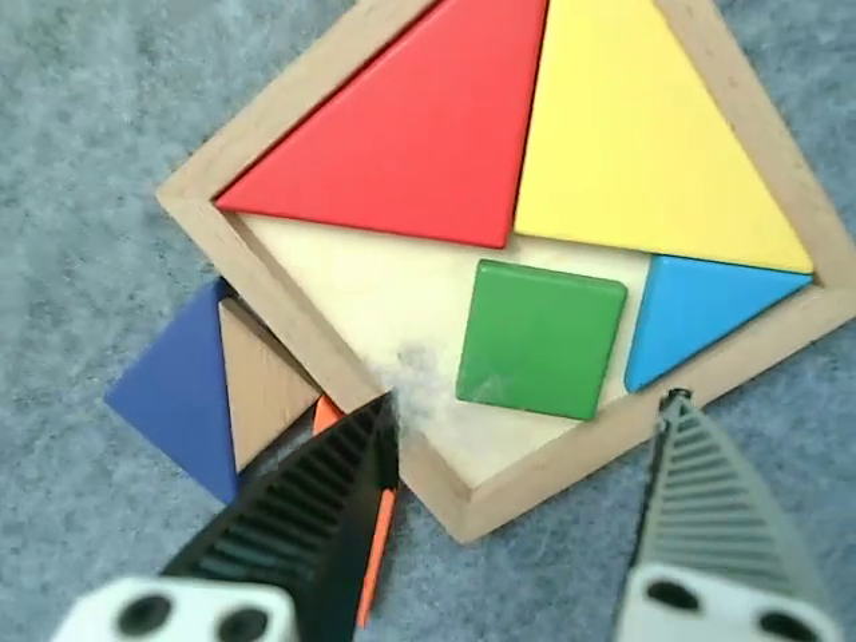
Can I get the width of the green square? roughly 0.04 metres
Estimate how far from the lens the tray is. Somewhere near 0.16 metres.
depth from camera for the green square Maybe 0.15 metres.
